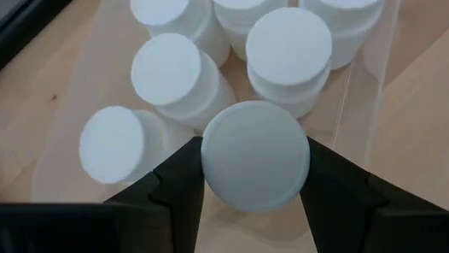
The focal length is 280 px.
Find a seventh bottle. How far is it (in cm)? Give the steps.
Position in the image: (256, 155)
Edges: (255, 101), (255, 211)
Span in pixels = 211 − 101 = 110 px
Real span ≈ 3.6 cm
Depth = focal length × real span ÷ span in pixels = 280 × 3.6 ÷ 110 = 9.2 cm
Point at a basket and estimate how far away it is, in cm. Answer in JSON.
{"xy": [369, 56], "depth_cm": 17.9}
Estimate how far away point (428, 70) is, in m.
0.169
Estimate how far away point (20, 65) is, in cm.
25.1
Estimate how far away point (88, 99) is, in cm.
22.4
